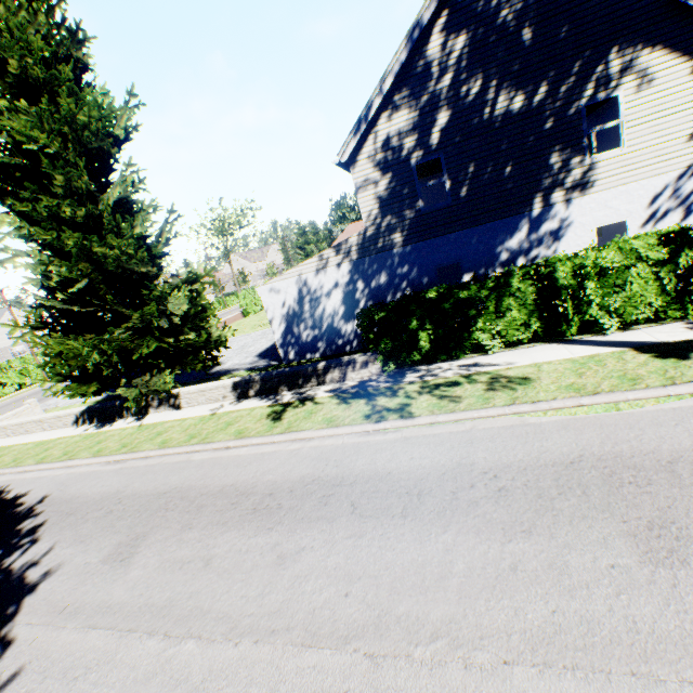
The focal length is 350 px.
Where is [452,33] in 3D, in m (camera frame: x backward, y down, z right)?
(-10.34, -9.36, 3.15)

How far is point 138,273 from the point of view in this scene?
1241cm

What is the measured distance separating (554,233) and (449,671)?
12.1 metres

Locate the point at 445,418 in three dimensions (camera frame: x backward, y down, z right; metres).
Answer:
(-7.30, 1.52, 2.09)

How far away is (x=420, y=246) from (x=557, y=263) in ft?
15.2

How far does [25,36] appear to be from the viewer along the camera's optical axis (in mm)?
10242

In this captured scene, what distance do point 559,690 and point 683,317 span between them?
948 cm

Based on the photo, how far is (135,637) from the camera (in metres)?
4.48

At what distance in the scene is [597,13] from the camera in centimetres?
948

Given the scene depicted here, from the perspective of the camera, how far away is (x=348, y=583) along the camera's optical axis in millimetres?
4387

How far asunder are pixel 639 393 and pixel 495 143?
8.68m

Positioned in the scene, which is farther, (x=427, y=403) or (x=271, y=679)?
(x=427, y=403)

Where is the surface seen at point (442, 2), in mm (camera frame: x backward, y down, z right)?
(-10172, -10092, 2813)

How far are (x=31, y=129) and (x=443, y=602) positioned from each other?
15382 millimetres

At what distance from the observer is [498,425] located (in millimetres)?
6723

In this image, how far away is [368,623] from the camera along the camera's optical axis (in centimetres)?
385

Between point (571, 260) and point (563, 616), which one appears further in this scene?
point (571, 260)

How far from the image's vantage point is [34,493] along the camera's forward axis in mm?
9641

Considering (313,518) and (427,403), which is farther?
(427,403)

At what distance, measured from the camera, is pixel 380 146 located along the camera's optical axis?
11.8 m

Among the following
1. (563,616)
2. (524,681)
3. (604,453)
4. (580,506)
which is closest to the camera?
(524,681)

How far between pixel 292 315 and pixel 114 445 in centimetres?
768

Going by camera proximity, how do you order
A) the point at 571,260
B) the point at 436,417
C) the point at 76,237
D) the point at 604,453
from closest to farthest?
1. the point at 604,453
2. the point at 436,417
3. the point at 571,260
4. the point at 76,237
